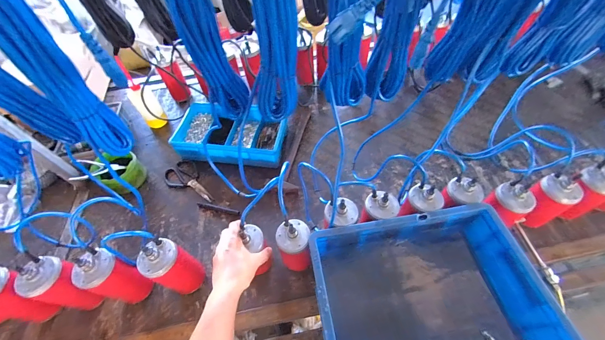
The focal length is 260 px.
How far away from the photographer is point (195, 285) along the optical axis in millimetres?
623

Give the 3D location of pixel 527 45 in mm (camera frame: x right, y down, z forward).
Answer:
(410, -226, 476)

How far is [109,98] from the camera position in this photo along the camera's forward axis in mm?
1051

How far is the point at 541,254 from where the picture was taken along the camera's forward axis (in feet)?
2.098

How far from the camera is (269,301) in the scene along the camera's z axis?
0.624m

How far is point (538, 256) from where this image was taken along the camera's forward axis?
61.6 cm

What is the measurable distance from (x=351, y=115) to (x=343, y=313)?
65.1cm

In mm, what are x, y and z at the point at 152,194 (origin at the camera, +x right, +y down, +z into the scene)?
(-459, 75, 798)

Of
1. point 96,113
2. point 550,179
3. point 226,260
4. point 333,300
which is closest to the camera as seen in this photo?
point 96,113

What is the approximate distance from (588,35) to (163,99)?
47.58 inches

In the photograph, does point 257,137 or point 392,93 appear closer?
point 392,93

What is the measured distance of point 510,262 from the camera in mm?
512

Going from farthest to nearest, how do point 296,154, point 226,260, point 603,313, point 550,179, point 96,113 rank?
point 603,313
point 296,154
point 550,179
point 226,260
point 96,113

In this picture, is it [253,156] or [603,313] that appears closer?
[253,156]

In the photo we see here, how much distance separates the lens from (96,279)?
49.5 cm

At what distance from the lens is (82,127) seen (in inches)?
15.77

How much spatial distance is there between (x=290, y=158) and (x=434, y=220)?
453 mm

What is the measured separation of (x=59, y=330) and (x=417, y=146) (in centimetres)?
105.2

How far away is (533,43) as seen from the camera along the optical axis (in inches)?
18.57

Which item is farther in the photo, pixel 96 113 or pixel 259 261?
pixel 259 261

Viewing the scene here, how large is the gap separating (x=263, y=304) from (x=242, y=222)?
22.6 centimetres

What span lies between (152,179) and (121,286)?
335 millimetres

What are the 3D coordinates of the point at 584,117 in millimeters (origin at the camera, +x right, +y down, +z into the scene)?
(958, -178, 888)
